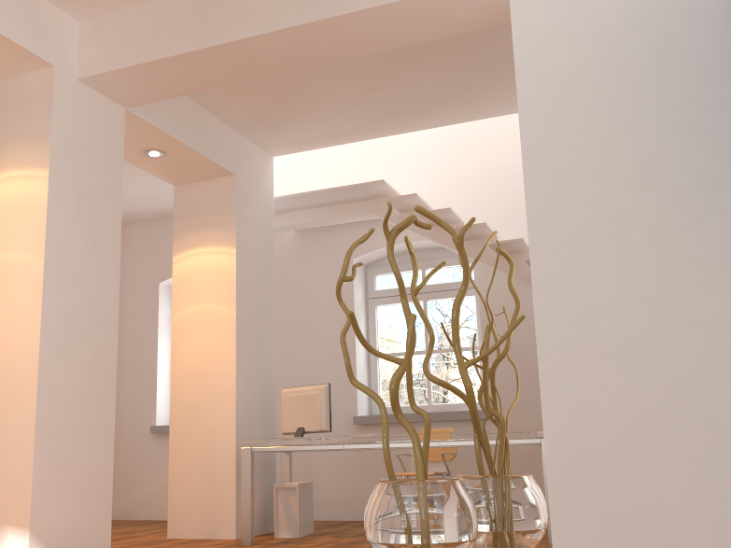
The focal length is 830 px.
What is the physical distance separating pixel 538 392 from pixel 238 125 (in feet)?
11.9

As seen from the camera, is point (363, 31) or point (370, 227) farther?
point (370, 227)

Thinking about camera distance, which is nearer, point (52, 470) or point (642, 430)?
point (642, 430)

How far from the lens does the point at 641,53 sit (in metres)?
1.44

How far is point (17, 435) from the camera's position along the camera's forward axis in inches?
181

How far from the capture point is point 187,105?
21.1ft

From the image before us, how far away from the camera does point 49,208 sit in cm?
485

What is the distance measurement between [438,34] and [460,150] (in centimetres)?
364

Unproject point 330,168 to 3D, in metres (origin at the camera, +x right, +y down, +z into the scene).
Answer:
(-0.38, -1.14, 8.95)

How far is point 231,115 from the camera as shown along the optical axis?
269 inches

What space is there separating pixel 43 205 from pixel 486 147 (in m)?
4.77

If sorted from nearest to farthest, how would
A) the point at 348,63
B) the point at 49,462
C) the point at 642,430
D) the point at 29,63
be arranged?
the point at 642,430, the point at 49,462, the point at 29,63, the point at 348,63

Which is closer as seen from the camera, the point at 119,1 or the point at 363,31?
the point at 363,31

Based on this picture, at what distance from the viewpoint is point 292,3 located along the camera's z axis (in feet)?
15.5

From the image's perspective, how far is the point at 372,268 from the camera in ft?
29.2

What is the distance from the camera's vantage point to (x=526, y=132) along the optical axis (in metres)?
1.49

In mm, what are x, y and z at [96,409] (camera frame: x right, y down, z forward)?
(-1658, 835, 5061)

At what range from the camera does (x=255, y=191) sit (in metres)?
7.38

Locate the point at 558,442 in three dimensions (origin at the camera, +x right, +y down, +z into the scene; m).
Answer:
(0.32, 0.28, 1.37)

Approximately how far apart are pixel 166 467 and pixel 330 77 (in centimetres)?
490

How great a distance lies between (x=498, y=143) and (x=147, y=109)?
3761mm

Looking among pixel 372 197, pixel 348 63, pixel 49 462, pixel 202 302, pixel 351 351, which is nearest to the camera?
pixel 49 462

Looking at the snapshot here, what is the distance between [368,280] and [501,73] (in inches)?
127
